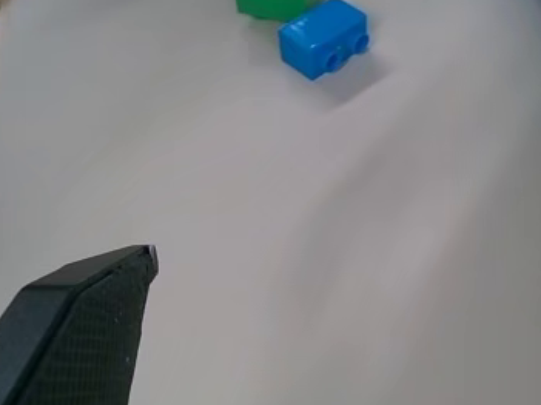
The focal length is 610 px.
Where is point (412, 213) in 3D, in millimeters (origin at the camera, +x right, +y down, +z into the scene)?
(48, 4, 202)

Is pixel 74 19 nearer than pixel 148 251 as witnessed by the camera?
No

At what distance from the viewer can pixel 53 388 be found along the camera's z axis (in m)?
0.07

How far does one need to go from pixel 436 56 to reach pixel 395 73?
20 mm

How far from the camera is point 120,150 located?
0.788 feet

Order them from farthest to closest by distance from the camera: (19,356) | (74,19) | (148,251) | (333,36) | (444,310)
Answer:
(74,19) → (333,36) → (444,310) → (148,251) → (19,356)

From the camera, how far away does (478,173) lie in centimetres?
20.8

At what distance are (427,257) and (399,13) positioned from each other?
0.425 feet

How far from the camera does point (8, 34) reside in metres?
0.29

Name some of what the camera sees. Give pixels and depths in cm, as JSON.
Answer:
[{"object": "blocks", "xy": [322, 36], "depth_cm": 23.6}]

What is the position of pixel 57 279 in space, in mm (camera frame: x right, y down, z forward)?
(-27, 10, 81)

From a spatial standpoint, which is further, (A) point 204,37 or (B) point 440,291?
(A) point 204,37

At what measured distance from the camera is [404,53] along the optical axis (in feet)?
0.83

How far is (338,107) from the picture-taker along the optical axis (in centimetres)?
23.9

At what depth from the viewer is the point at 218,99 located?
251mm

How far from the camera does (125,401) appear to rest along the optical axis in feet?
0.29

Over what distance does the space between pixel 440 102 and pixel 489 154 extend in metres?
0.03
